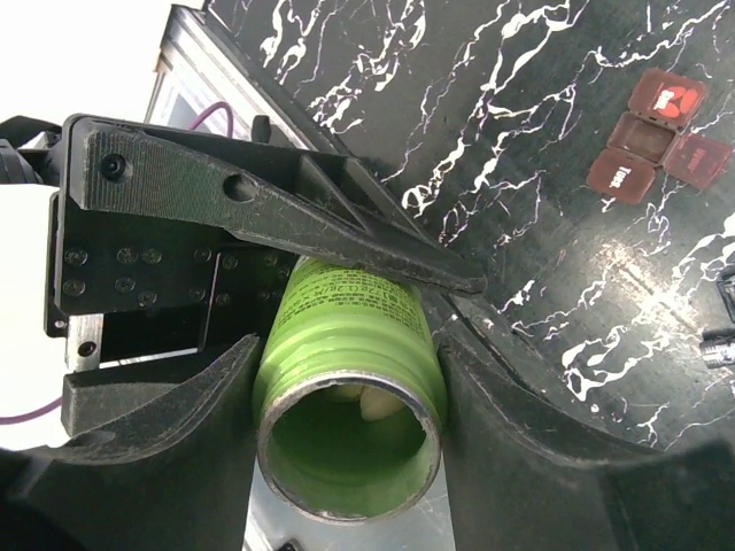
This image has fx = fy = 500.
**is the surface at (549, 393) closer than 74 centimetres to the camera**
Yes

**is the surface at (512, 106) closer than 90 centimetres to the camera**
Yes

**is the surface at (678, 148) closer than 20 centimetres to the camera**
No

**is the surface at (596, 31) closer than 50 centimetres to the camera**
Yes

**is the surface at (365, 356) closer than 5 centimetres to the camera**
No

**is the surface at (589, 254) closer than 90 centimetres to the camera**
Yes

